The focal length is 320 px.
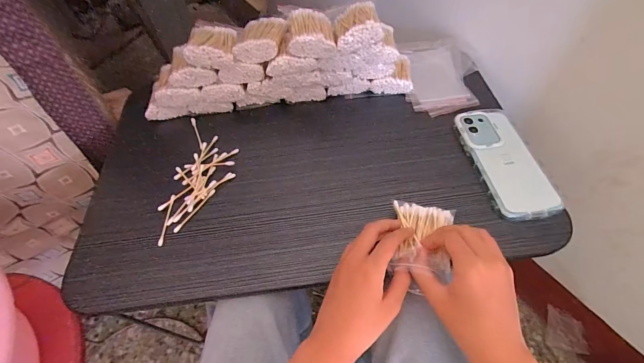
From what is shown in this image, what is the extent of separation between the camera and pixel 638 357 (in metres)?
0.578

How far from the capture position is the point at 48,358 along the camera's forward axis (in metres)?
0.369

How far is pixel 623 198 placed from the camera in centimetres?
45.7

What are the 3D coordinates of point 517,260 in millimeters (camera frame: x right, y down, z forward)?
(440, 179, 712)

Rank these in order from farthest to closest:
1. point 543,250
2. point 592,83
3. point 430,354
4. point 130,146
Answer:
point 130,146 → point 592,83 → point 543,250 → point 430,354

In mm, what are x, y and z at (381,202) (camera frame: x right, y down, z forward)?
(75, 27, 403)

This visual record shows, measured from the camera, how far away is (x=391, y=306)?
29.3cm

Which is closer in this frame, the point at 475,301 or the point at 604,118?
the point at 475,301

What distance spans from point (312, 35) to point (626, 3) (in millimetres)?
358

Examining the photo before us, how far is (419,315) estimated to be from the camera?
330 millimetres

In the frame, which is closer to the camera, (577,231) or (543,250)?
(543,250)

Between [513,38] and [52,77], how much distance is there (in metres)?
0.666

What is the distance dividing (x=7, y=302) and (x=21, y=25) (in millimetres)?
309

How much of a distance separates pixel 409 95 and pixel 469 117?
0.094 meters

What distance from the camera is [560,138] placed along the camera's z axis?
1.587ft

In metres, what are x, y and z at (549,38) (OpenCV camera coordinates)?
(0.319, -0.201, 0.444)

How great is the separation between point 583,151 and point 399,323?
385mm

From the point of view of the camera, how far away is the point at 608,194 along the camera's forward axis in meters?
0.470

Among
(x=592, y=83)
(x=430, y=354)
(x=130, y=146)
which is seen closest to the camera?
(x=430, y=354)

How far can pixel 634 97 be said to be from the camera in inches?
15.35

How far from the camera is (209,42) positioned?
1.437 feet

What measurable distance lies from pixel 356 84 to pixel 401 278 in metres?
0.303

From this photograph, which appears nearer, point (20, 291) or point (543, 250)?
point (543, 250)
